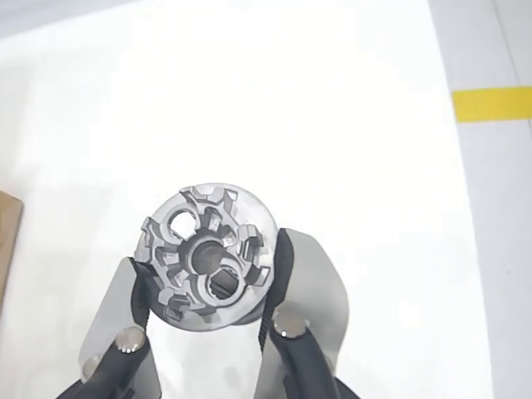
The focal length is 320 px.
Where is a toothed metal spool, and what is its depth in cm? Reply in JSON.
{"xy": [206, 248], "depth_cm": 11.5}
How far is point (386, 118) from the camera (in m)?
0.22
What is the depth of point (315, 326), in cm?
9.1
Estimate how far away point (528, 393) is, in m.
0.69
